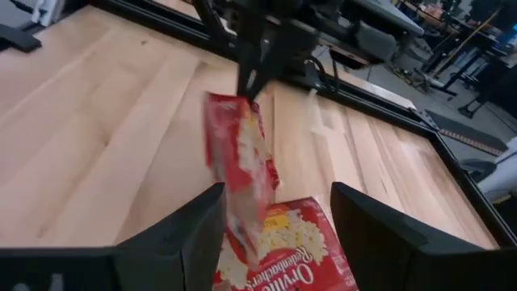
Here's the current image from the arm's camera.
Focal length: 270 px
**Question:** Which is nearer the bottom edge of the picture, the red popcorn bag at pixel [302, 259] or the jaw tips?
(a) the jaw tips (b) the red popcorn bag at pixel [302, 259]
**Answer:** b

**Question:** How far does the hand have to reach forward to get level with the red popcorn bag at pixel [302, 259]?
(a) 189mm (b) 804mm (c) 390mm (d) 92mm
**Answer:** d

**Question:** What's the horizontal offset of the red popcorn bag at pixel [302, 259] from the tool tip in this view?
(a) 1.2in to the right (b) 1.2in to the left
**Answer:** a

